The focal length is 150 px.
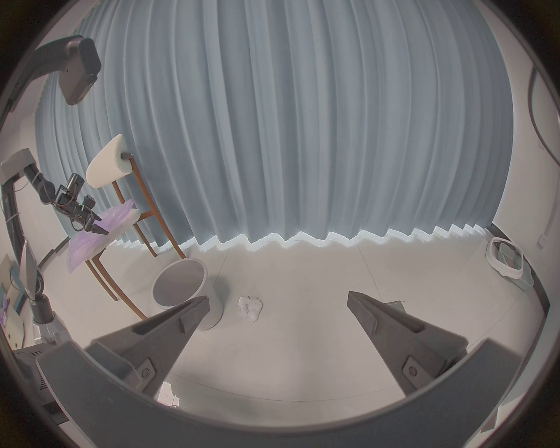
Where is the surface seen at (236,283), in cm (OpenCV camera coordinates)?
(-21.1, 29.1, 70.8)

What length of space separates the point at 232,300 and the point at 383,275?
74.0 centimetres

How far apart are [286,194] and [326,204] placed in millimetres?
211

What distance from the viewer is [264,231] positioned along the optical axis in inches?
37.24

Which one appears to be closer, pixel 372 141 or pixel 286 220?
pixel 372 141

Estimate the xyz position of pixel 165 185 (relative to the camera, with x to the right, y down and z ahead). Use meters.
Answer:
(-0.707, -0.244, 0.792)

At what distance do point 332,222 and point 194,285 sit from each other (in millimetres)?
785

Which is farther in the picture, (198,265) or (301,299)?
(301,299)

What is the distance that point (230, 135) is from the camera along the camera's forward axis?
571 millimetres

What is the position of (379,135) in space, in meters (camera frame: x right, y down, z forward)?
(0.464, -0.413, 0.565)

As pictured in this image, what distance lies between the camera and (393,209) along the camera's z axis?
75.9 centimetres

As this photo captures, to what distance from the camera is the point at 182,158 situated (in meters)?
0.705

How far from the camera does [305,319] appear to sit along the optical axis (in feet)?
1.754

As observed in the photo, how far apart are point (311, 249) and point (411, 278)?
1.877 ft

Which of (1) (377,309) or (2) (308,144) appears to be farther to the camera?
(2) (308,144)

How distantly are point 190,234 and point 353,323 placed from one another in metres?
1.127

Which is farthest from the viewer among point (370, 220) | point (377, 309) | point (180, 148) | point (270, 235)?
point (270, 235)

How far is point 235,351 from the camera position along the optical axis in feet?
1.439

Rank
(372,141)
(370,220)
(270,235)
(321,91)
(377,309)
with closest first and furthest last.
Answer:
(377,309) → (321,91) → (372,141) → (370,220) → (270,235)

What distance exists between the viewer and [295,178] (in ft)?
2.440

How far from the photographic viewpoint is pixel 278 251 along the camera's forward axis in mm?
887

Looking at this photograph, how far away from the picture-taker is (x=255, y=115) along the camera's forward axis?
1.962 ft

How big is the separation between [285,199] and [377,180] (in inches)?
19.49
